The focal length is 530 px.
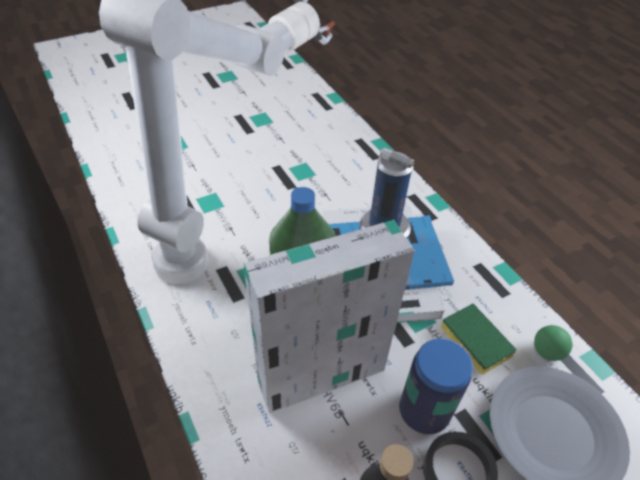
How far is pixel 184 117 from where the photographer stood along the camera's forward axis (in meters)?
1.249

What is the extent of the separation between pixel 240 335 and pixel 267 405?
140 mm

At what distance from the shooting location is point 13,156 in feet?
3.627

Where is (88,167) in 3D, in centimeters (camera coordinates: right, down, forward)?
(-48.7, -15.2, 112.1)

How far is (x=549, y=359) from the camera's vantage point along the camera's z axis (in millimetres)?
826

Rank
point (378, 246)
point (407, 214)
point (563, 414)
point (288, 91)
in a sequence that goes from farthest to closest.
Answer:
point (288, 91), point (407, 214), point (563, 414), point (378, 246)

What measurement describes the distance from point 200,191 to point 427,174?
1.275 metres

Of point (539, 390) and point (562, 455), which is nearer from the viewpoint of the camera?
point (562, 455)

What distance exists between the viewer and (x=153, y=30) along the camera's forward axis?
2.038 ft

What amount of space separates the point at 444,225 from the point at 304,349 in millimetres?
478

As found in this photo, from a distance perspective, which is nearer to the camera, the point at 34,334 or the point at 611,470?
the point at 34,334

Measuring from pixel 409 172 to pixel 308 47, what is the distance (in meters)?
2.223

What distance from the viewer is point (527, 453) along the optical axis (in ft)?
2.439

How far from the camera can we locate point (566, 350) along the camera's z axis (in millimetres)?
811

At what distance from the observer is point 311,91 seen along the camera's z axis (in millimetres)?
1338

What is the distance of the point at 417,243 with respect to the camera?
3.133 ft

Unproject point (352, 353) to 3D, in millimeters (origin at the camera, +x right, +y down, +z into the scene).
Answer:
(45, 158, 740)
